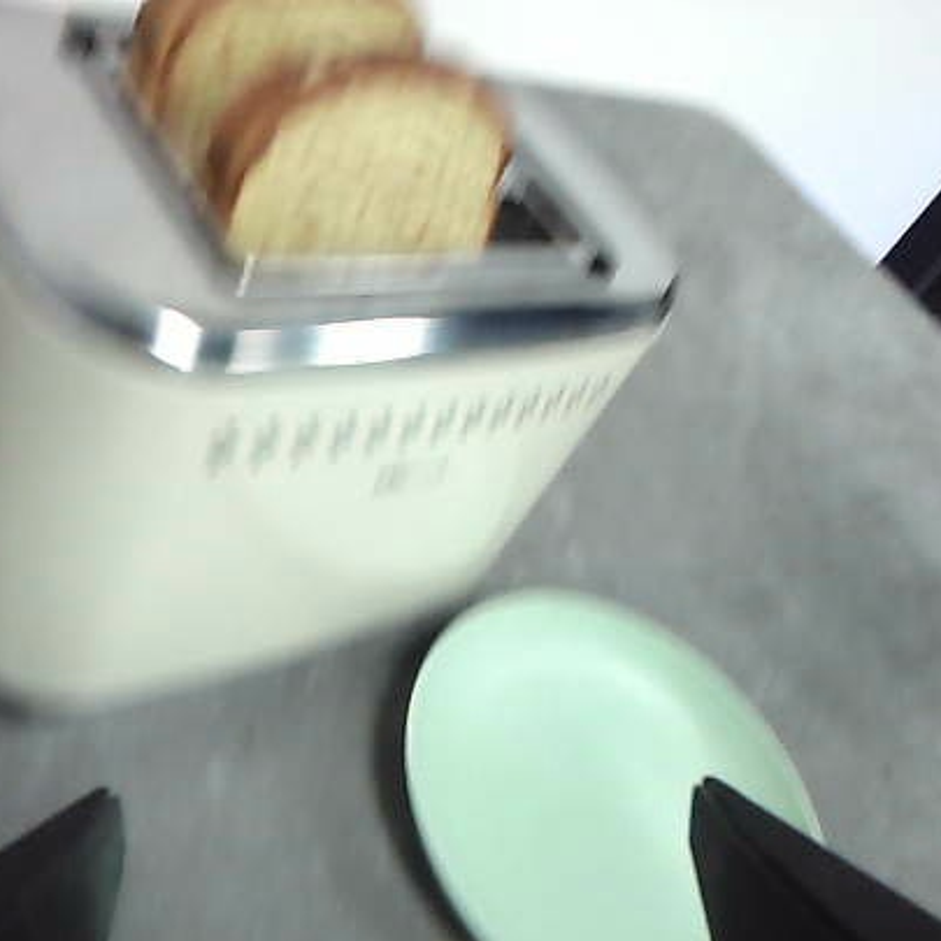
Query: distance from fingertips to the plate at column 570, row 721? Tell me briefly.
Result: About 15.0 inches straight-line.
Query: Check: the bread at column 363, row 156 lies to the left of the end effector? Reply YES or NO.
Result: YES
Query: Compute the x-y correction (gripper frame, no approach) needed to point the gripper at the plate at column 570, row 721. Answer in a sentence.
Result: Move 2.9 inches to the right and 6.8 inches down.
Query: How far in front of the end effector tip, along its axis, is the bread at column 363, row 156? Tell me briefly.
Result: Approximately 8.9 inches.
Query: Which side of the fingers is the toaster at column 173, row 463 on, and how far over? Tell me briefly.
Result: Probably 2.6 inches to the left.
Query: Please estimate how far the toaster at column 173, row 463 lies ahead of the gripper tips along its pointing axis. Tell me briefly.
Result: Still 6.9 inches.
